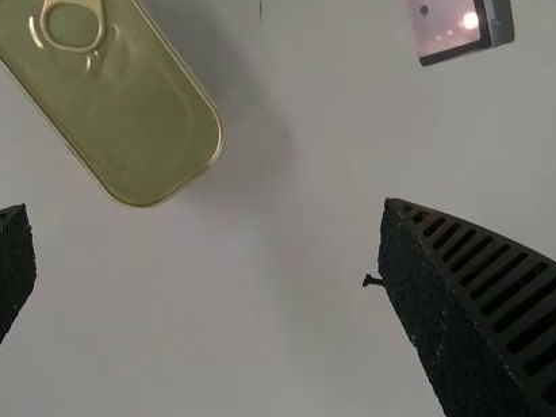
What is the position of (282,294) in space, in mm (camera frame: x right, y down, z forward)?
(2, 46, 285)

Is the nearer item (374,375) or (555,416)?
(555,416)

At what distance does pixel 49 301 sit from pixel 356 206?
0.166 metres

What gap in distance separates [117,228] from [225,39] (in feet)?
0.349

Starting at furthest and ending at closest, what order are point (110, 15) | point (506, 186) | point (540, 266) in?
point (506, 186), point (110, 15), point (540, 266)

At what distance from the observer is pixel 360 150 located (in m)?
0.277

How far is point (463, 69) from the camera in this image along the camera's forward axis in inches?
10.98

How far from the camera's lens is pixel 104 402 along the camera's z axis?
0.916 ft

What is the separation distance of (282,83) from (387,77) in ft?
0.176

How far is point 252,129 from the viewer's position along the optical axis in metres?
0.265

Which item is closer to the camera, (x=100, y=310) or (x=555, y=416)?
(x=555, y=416)

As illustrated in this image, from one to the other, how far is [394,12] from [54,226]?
7.80 inches

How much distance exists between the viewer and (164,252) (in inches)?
10.60

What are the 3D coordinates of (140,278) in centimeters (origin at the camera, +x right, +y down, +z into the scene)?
(-7.1, 3.6, 27.0)

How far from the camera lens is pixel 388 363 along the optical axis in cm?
30.3

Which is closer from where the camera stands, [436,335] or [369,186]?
[436,335]

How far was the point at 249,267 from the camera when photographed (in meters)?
0.279

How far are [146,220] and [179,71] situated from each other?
8.7 cm

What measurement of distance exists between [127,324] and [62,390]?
0.052 m

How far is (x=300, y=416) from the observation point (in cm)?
30.1

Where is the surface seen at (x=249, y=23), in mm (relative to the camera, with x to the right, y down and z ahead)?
(-14, -88, 255)

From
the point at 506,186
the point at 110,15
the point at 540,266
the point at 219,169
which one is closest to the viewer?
the point at 540,266

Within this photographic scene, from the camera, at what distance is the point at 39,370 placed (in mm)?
269
